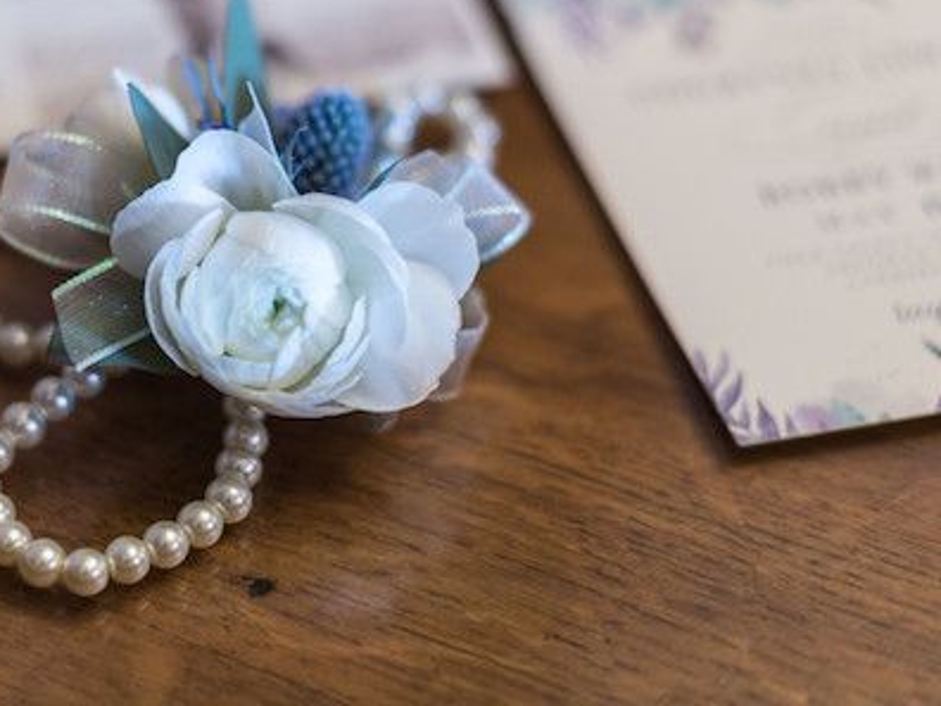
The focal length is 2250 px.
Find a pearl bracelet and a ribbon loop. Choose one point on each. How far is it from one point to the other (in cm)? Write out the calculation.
Pearl bracelet: at (51, 410), depth ≈ 40.2 cm
Ribbon loop: at (62, 198), depth ≈ 39.5 cm
Gap across the image ≈ 3.8 cm
Depth gap = 40.2 - 39.5 = 0.7 cm
Total distance = √(gap across the image² + depth gap²) = √(3.8² + 0.7²) = 3.9 cm
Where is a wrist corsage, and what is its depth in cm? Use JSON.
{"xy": [226, 269], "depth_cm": 36.8}
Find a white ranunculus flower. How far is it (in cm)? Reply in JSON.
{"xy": [298, 284], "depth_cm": 36.5}
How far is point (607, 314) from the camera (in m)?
0.42
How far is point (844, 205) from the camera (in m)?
0.44
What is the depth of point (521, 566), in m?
0.39
